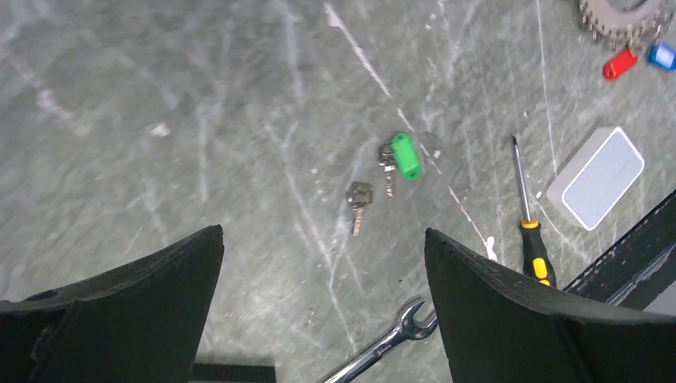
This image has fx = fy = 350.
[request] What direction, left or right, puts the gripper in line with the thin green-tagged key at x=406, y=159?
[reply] Confirmed: right.
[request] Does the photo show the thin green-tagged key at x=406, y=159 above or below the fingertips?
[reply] The thin green-tagged key at x=406, y=159 appears above the fingertips in the photo.
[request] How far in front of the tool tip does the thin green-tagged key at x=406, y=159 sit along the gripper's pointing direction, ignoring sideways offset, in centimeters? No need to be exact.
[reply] Approx. 16 cm.
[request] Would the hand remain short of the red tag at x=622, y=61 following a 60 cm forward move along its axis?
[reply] no
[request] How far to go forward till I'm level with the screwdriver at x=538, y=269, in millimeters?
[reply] 99 mm ahead.
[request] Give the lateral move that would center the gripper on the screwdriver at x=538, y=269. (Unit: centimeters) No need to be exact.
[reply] 23 cm right.
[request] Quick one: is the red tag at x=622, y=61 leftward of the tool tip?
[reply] no
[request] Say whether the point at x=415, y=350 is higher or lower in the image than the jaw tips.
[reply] In the image, the point at x=415, y=350 appears lower than the jaw tips.
